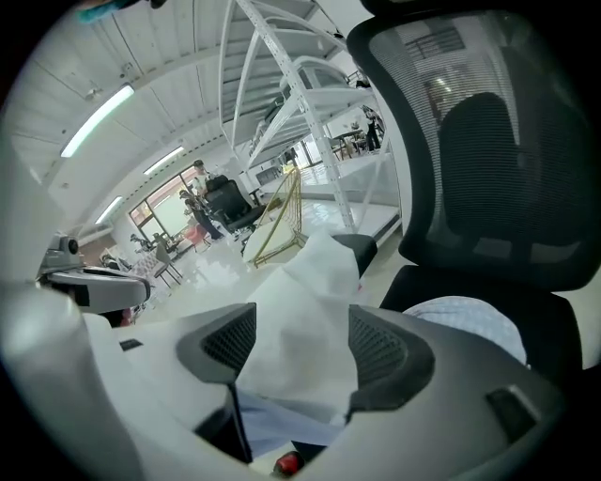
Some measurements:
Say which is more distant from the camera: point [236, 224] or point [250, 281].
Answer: Point [236, 224]
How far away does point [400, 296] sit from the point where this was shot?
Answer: 0.26m
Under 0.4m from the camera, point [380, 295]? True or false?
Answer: False
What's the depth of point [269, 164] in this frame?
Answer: 4.85m
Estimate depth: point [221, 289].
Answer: 1.40m
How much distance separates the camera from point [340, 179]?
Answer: 0.57m
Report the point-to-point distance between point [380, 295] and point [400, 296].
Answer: 0.54m
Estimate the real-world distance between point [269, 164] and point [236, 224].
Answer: 4.12m
